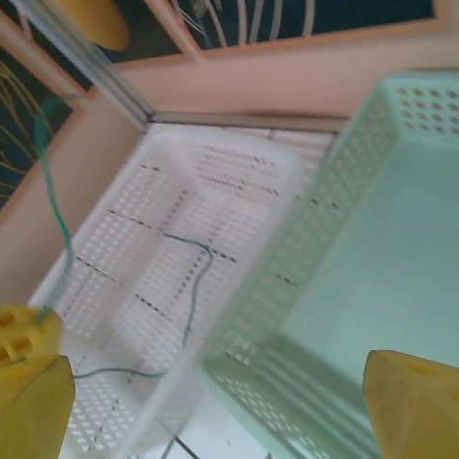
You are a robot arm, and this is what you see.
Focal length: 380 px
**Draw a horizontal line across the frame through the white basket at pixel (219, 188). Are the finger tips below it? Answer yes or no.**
Yes.

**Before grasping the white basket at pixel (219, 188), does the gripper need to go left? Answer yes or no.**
no

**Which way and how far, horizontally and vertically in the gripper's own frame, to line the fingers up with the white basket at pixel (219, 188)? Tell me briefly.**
Move 1.0 centimetres right and 10.2 centimetres down.

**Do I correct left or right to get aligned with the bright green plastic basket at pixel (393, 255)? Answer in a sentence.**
For the bright green plastic basket at pixel (393, 255), it's right.

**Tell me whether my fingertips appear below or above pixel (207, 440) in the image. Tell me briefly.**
The fingertips appear above pixel (207, 440) in the image.

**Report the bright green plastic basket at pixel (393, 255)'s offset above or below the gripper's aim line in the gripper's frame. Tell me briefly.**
Shift 10.5 centimetres down.

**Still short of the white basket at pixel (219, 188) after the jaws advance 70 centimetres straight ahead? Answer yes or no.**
no

